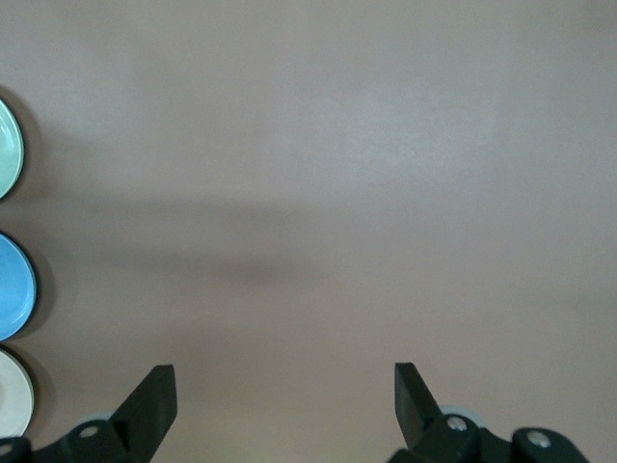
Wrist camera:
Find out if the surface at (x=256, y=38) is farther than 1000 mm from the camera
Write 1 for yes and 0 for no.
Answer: 0
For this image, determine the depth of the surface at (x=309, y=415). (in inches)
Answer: 24.4 in.
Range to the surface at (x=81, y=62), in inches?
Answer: 21.3 in.
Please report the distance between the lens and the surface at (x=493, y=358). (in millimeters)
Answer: 597 mm.
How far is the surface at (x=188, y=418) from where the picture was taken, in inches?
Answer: 24.7 in.
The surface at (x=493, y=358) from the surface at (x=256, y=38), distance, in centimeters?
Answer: 61.1 cm.
